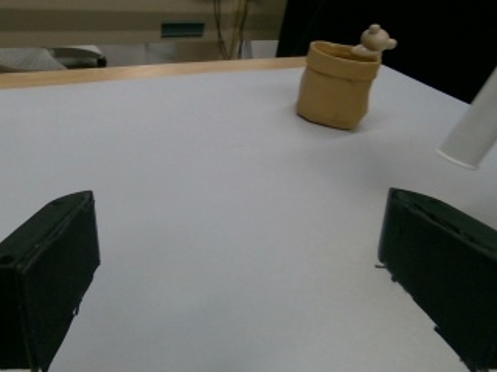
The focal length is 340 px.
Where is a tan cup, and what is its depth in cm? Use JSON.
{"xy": [340, 73], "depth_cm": 34.7}
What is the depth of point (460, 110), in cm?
48.4
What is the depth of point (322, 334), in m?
0.18
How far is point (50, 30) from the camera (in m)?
1.29
